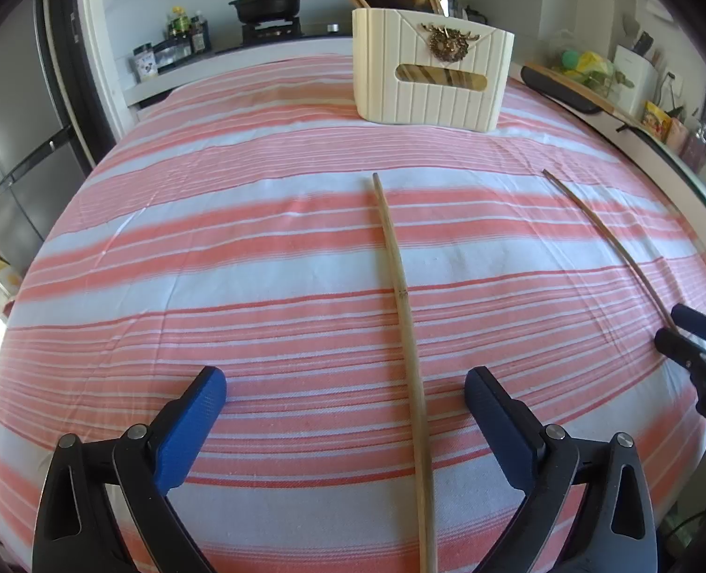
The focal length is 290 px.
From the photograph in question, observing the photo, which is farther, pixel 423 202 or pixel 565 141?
pixel 565 141

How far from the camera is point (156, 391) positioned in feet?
0.33

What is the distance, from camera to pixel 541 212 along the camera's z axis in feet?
0.59

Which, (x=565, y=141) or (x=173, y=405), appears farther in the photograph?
(x=565, y=141)

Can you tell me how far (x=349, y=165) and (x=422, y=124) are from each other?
0.12 metres

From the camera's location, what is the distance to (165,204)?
0.597 feet

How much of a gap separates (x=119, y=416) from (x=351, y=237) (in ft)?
0.50

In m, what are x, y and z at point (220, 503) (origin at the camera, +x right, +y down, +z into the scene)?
(-0.048, 0.080, 0.076)

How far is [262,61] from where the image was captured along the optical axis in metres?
0.50

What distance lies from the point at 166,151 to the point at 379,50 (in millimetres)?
238

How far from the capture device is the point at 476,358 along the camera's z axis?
11.5 centimetres

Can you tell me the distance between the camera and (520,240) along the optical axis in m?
0.16

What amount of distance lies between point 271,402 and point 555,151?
1.240 feet

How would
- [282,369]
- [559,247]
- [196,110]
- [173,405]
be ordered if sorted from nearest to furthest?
[173,405] < [282,369] < [559,247] < [196,110]

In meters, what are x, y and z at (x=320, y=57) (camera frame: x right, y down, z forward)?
(-0.069, -0.534, 0.514)

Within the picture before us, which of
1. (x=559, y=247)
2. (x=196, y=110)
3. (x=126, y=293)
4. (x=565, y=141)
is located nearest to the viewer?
(x=126, y=293)

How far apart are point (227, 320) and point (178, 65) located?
867mm

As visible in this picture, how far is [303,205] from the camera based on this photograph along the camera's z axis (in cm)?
17.4

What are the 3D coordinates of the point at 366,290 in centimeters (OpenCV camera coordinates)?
(0.6, 0.2, 13.6)

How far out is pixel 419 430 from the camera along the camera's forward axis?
0.318ft

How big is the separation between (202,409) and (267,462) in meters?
0.03

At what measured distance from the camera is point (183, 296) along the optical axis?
0.434 feet
